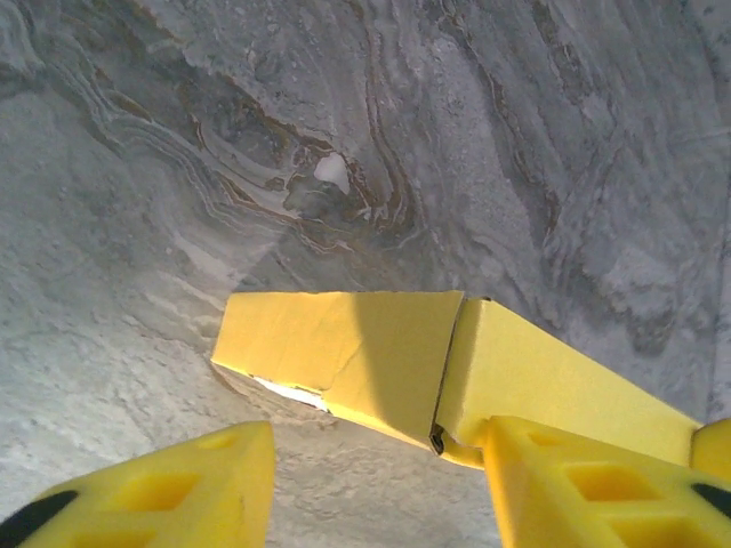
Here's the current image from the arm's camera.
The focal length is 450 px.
* **the point at [493, 38] depth (from camera):** 30.8 cm
* **the point at [532, 137] depth (from camera):** 33.4 cm
* **the point at [516, 243] depth (from camera):** 31.9 cm
* **the point at [34, 126] depth (from camera):** 15.4 cm
* **the point at [134, 56] depth (from camera):** 17.3 cm
